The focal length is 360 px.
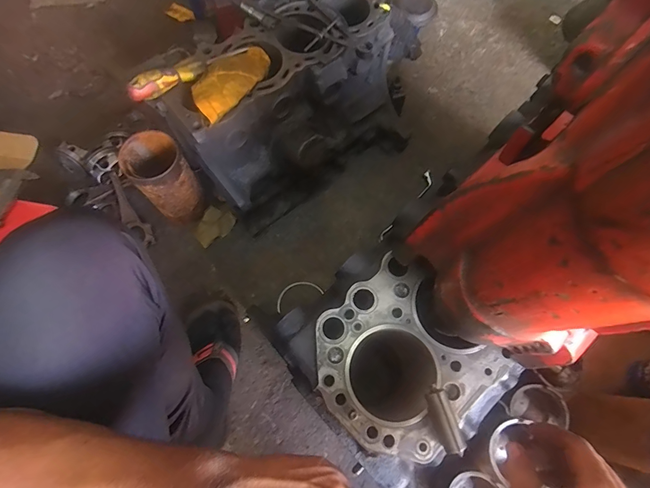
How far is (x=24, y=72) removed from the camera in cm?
89.5

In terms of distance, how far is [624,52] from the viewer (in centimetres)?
16.1

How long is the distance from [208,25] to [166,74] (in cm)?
41.2

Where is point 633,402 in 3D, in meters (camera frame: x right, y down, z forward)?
(0.470, 0.242, 0.542)

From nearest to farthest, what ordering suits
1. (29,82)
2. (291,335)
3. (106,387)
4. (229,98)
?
(106,387) → (291,335) → (229,98) → (29,82)

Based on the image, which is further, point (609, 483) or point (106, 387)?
point (106, 387)

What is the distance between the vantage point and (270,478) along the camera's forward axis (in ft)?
0.801

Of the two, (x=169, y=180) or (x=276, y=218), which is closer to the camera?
(x=169, y=180)

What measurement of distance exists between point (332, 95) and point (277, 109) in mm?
115

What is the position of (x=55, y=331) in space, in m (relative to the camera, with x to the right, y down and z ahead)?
(-0.217, 0.070, 0.286)

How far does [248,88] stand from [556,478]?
0.578 metres

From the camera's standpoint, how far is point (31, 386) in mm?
289

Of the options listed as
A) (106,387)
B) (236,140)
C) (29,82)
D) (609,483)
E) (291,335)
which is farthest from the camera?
(29,82)

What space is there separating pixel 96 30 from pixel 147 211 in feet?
1.900

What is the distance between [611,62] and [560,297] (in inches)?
4.59

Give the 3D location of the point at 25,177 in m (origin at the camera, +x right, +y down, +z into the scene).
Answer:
(-0.519, -0.115, 0.617)

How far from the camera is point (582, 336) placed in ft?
1.005

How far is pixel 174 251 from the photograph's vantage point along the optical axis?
73.5 centimetres

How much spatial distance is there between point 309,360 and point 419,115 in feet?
2.270

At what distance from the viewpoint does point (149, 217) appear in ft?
2.539

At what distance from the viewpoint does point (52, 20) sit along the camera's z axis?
0.918 metres

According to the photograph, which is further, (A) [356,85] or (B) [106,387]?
(A) [356,85]

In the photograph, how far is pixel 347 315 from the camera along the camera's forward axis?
410mm
